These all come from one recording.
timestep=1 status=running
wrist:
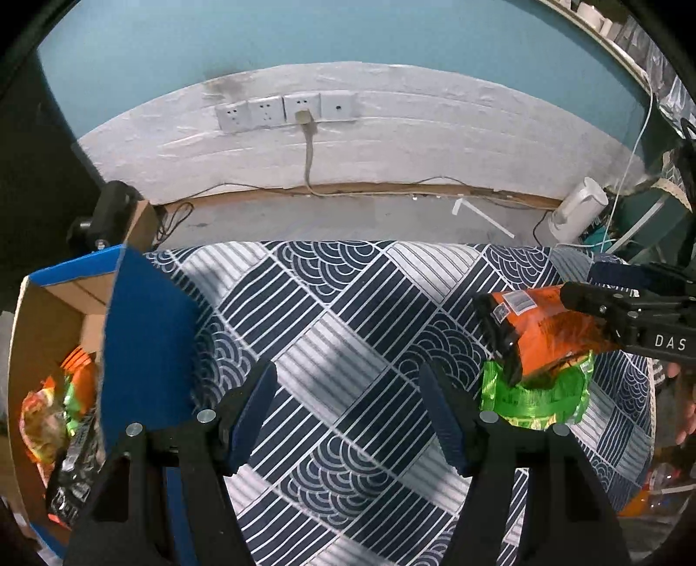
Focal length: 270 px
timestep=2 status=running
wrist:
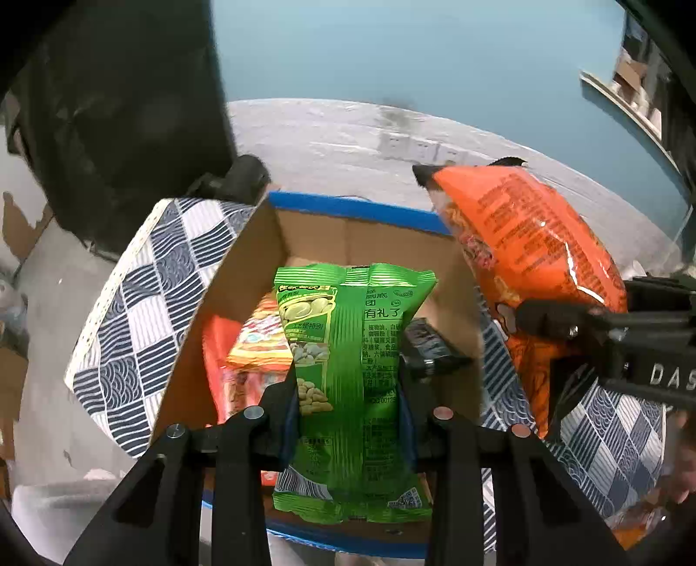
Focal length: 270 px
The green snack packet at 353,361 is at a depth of 9 cm.
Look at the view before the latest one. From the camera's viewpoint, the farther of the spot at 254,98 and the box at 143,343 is the spot at 254,98.
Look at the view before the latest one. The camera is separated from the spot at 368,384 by 22 cm.
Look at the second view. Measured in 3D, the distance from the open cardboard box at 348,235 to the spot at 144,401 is 35 cm.
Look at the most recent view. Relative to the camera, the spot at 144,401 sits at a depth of 25 cm.
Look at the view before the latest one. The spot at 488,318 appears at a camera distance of 22 cm.
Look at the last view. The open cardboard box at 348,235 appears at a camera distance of 32 cm.
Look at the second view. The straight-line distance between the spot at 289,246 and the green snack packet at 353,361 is 29 cm.
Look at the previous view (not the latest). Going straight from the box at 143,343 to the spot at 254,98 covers 60 cm.
